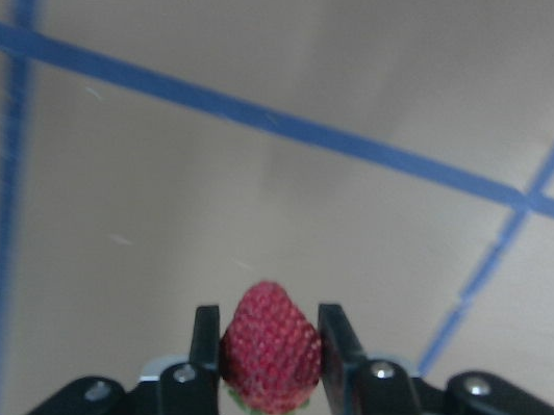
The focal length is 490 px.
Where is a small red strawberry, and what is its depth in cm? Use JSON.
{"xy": [270, 343], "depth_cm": 13.7}
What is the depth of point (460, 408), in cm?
10.0
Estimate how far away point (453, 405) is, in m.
0.102
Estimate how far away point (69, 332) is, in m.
0.237
